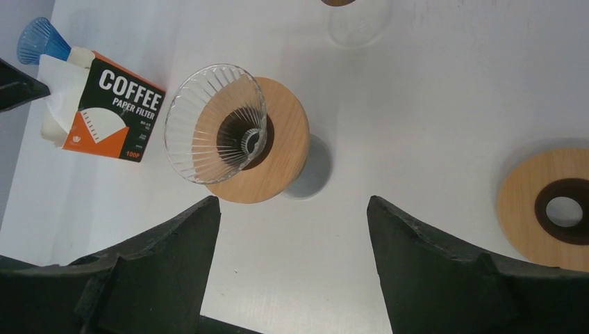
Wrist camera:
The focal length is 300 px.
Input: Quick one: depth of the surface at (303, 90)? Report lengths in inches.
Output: 16.7 inches.
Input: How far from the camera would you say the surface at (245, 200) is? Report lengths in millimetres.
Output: 268 millimetres.
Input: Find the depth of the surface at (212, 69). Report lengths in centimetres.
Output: 24.1 centimetres.
